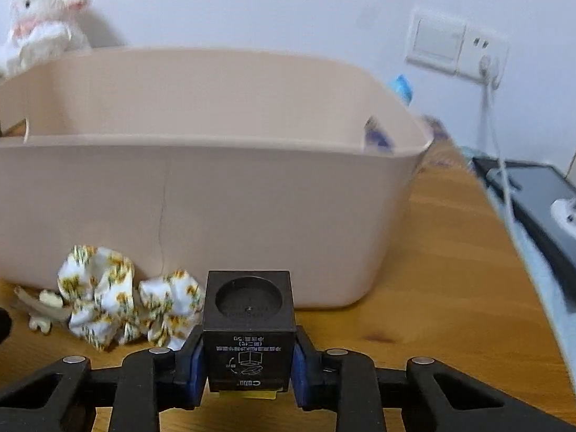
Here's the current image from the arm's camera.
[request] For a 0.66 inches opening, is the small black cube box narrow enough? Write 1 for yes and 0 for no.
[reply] 0
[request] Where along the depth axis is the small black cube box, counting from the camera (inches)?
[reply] about 4.9 inches
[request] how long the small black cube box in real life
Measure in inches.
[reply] about 1.6 inches
